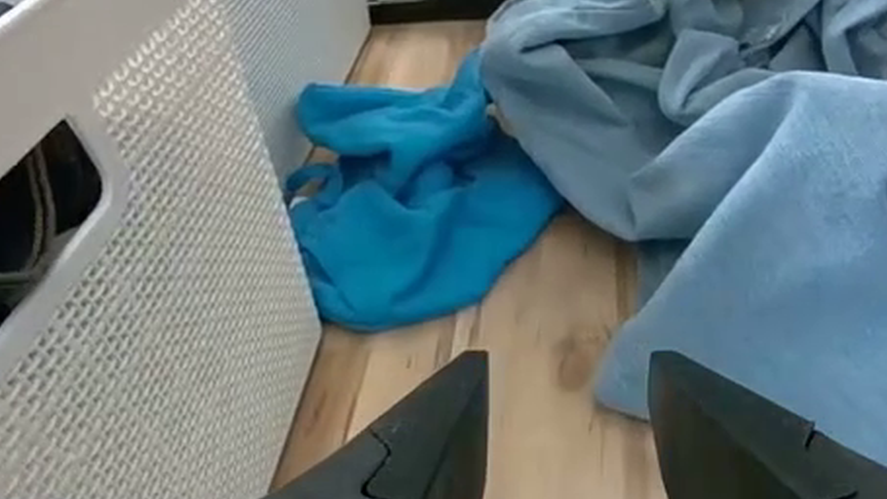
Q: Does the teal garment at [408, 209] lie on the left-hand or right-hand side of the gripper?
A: That's left.
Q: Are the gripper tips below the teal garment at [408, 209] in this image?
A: Yes.
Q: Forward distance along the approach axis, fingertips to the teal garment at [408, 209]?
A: About 28.4 centimetres along the axis.
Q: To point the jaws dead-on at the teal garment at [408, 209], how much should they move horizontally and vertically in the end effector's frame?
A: You'd move 8.1 centimetres to the left and 4.1 centimetres down.
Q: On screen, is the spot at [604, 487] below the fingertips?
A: Yes.
